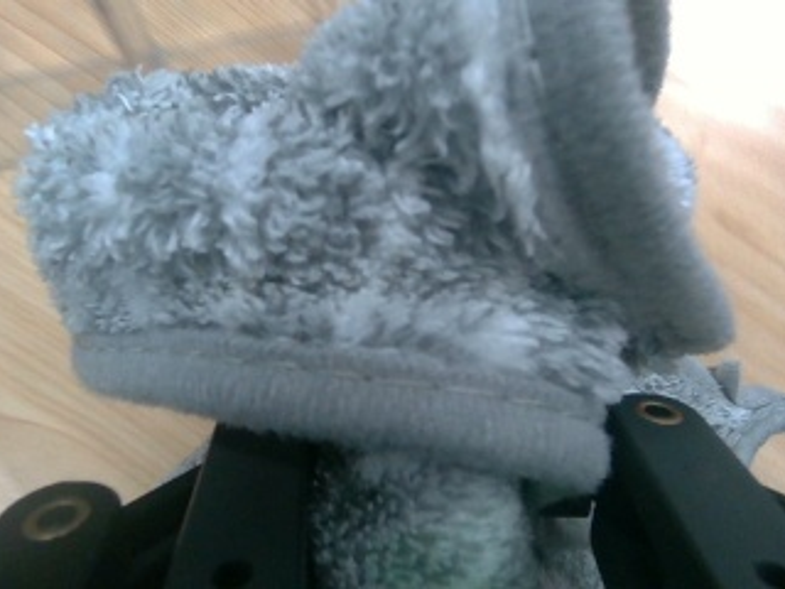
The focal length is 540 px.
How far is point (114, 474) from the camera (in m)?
0.17
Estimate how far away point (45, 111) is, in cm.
21.7
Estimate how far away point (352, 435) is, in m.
0.06
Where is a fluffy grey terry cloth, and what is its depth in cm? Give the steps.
Pixel: (366, 254)
Endpoints: (80, 370), (692, 242)
Apparent size = √((692 - 80)² + (370 - 242)²) = 625 px
True size ≈ 8.2 cm
Depth = focal length · true size / apparent size = 540 · 8.2 / 625 = 7.1 cm
